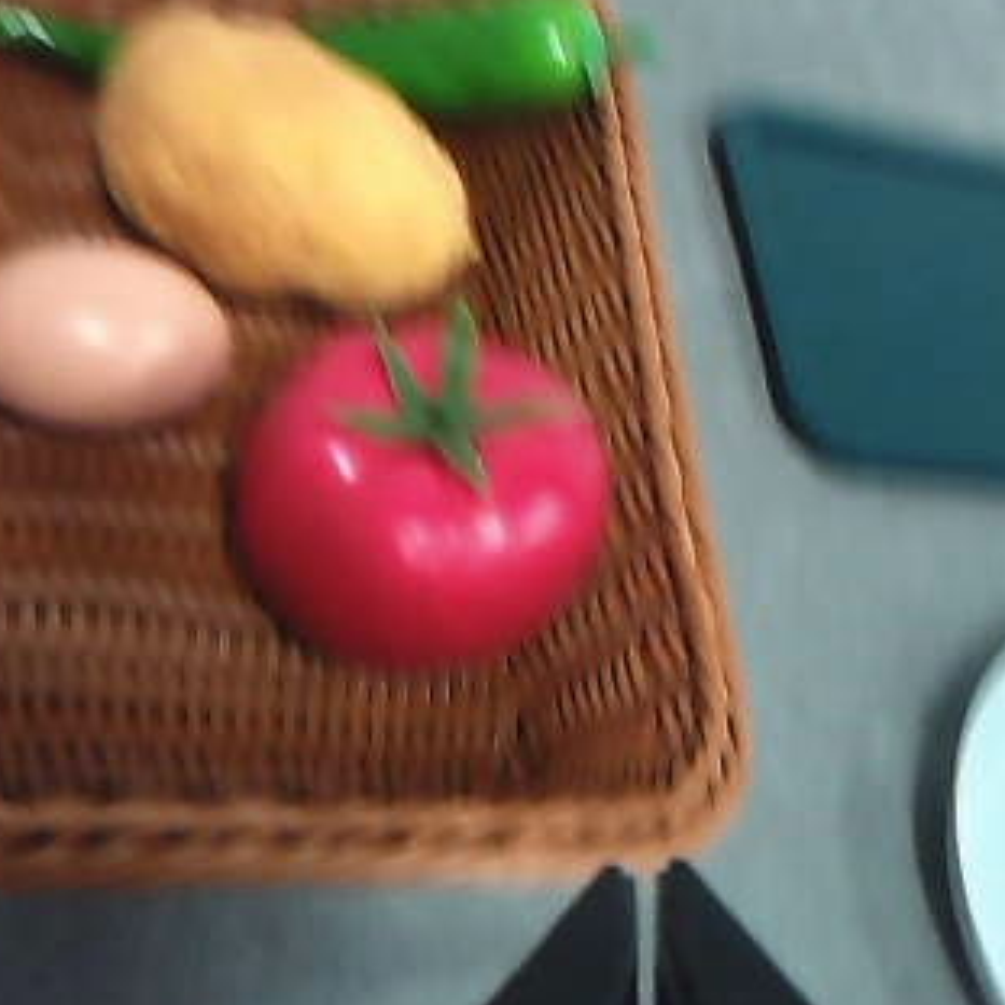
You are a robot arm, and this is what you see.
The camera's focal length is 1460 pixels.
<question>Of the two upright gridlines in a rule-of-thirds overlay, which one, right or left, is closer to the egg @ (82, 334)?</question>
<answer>left</answer>
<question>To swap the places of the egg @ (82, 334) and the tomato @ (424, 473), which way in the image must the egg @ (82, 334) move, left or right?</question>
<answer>right</answer>
